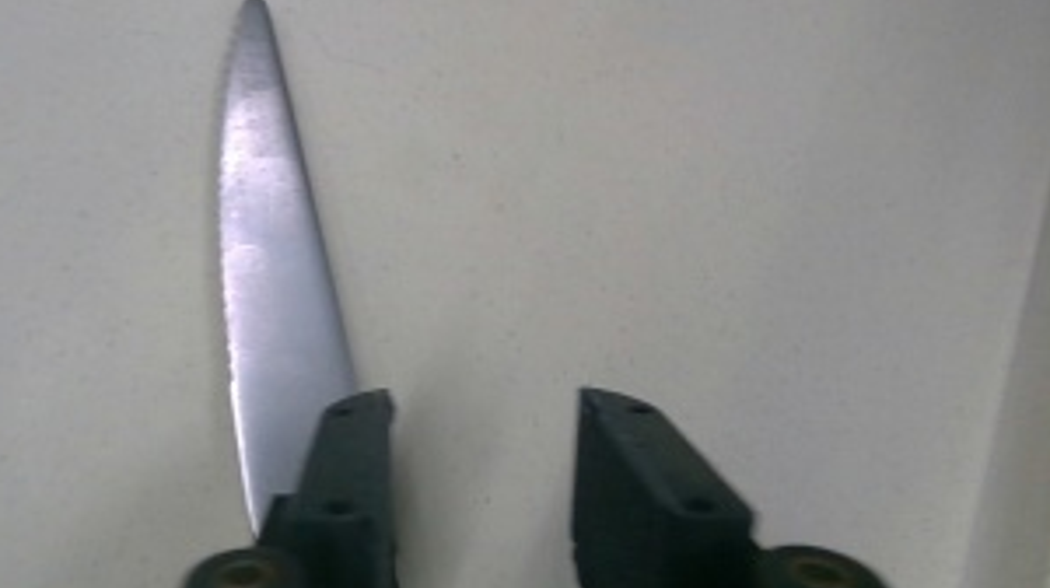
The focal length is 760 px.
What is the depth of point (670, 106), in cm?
15.9
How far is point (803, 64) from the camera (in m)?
0.17
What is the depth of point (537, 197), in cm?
14.9
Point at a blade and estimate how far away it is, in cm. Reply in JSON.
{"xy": [285, 334], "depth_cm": 13.0}
